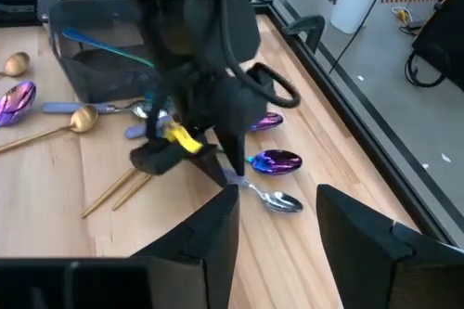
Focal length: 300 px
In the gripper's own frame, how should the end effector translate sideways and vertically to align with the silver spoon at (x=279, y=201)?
2 cm right / 15 cm down
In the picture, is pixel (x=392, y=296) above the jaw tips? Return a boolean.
False
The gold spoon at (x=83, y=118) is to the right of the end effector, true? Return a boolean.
False
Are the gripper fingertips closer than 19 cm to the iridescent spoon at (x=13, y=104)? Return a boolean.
False
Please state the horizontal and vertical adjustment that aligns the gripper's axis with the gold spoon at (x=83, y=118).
24 cm left / 5 cm down
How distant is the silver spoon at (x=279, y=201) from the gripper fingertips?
28 cm
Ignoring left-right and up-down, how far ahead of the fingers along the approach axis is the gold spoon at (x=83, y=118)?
28 cm
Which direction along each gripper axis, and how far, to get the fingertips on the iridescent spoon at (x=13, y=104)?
32 cm left / 3 cm down / 27 cm forward
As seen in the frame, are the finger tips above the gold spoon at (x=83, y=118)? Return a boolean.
False
